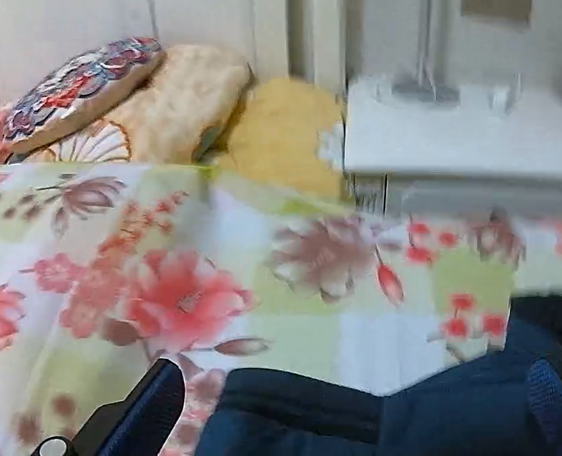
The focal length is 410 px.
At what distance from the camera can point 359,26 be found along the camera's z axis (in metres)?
0.866

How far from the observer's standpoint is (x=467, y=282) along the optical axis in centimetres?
24.6

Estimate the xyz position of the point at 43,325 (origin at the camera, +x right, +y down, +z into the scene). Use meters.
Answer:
(-0.143, 0.054, 0.209)

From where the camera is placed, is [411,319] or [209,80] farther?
[209,80]

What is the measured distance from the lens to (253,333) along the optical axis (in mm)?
239

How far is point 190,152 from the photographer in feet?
2.210

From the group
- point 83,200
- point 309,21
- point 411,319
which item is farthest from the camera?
point 309,21

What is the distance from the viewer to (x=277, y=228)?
306 millimetres

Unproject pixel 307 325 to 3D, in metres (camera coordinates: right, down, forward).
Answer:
(0.015, 0.058, 0.238)

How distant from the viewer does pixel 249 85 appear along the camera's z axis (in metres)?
0.908

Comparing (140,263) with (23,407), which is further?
(140,263)

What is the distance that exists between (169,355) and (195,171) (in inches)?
6.00

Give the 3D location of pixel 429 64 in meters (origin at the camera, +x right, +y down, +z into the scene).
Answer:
(0.343, -0.402, 0.890)

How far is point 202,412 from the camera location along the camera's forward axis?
20.3cm

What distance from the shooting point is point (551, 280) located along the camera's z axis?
236mm

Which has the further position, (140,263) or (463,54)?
(463,54)

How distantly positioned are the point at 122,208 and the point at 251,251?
100 millimetres

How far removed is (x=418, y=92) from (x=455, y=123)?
142 millimetres

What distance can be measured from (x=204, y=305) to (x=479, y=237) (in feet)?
0.650

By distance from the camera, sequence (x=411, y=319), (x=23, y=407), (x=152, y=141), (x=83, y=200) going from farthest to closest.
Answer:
(x=152, y=141)
(x=83, y=200)
(x=411, y=319)
(x=23, y=407)

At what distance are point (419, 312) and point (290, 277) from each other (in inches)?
3.39

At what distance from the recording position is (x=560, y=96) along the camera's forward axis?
852 millimetres

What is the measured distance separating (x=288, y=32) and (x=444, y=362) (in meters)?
0.860
